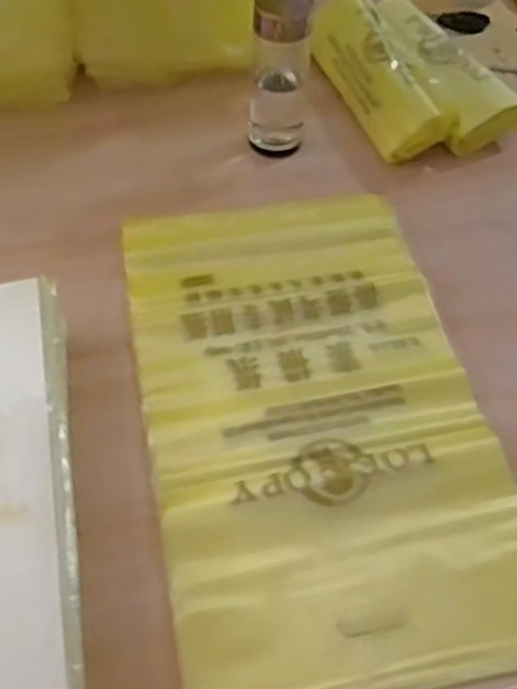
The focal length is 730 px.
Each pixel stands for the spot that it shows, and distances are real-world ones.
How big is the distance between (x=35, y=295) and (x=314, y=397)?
0.26 meters

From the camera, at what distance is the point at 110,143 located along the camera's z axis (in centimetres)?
89.7

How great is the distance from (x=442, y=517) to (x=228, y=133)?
52.3 centimetres

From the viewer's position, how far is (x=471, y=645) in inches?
22.04

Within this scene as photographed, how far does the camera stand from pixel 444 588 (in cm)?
57.7

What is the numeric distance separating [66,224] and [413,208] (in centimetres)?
40.4

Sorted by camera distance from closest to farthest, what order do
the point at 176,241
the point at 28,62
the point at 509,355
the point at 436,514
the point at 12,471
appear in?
the point at 12,471 → the point at 436,514 → the point at 509,355 → the point at 176,241 → the point at 28,62

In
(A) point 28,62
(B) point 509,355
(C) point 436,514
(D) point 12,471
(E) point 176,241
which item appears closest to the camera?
(D) point 12,471

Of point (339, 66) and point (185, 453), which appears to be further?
point (339, 66)

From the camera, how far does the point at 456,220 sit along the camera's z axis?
2.785 ft

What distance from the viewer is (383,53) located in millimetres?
883

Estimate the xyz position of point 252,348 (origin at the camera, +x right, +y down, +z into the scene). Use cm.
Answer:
(-0.6, 0.2, 69.9)

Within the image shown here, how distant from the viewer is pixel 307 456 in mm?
634

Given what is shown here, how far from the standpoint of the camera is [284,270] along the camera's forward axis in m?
0.76

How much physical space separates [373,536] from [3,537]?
0.28m

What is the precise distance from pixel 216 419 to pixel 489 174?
463 mm

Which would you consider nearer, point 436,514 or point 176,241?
point 436,514

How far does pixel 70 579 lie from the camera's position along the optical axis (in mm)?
515

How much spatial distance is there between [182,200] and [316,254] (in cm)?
19.0

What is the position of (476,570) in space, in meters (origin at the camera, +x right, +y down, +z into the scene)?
(0.161, 0.166, 0.580)

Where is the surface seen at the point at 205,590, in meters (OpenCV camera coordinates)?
(-0.041, 0.181, 0.570)

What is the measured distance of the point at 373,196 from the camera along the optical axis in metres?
0.81
